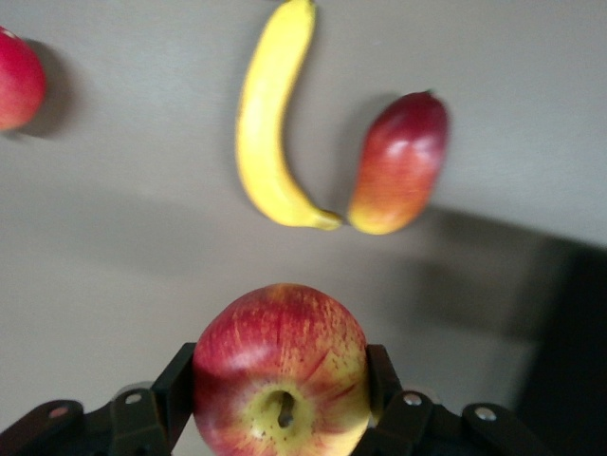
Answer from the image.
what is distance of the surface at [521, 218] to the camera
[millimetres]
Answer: 349 millimetres.
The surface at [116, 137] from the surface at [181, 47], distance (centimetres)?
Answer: 9.8 centimetres.
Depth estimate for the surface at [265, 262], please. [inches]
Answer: 14.2 inches.
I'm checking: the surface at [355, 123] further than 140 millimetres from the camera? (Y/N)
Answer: Y.
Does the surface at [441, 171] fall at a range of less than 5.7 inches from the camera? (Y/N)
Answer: N.
